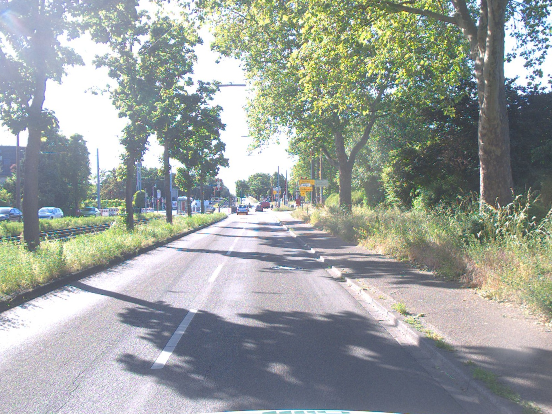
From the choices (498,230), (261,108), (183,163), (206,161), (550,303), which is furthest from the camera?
(206,161)

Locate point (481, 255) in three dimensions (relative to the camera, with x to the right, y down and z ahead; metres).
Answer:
(3.46, 0.78, 9.38)

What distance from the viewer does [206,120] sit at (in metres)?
33.1

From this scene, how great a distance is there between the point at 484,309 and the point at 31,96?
10.5 m

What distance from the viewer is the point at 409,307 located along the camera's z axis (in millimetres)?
7701

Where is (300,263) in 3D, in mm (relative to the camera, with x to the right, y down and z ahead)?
(629, 1380, 14422)

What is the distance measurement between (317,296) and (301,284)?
1435mm

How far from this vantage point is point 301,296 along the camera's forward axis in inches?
364

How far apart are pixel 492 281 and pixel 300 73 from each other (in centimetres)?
1055

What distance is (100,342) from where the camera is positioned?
6.23 metres

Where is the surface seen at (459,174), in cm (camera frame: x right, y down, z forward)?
(893, -149, 2711)

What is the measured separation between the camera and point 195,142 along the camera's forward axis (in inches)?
1390

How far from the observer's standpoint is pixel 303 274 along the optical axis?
39.9ft

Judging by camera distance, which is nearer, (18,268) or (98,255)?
(18,268)

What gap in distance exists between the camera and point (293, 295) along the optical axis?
9.31m

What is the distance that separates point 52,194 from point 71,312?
62.5 metres

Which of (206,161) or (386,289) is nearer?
(386,289)

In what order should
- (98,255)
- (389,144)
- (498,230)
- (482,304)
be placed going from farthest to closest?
(389,144) → (98,255) → (498,230) → (482,304)

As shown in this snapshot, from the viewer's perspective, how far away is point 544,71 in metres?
17.1

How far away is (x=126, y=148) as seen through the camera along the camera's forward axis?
22438 mm

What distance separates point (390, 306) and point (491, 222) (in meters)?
3.67

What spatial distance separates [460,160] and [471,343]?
21.4m

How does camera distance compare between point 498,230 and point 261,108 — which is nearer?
point 498,230
